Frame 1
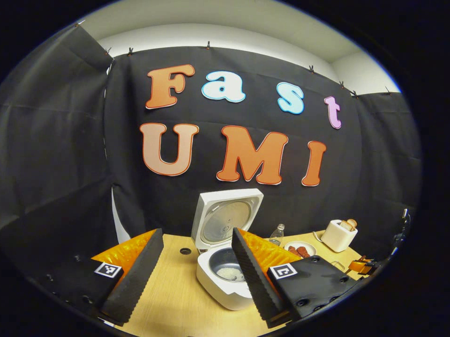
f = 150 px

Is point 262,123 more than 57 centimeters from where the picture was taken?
Yes.
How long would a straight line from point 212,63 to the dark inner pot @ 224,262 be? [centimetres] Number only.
111.7
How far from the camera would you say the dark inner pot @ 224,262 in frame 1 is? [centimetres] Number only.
46.3
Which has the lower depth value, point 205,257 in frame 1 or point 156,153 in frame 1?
point 205,257 in frame 1
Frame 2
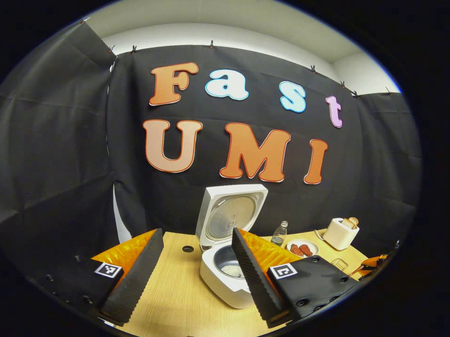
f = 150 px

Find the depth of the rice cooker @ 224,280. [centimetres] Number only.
29.9
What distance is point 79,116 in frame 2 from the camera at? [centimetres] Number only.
41.3
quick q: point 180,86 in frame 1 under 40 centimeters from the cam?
No.
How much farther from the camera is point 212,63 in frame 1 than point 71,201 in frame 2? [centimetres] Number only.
30.5
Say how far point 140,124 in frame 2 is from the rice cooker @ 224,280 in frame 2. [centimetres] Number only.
90.9
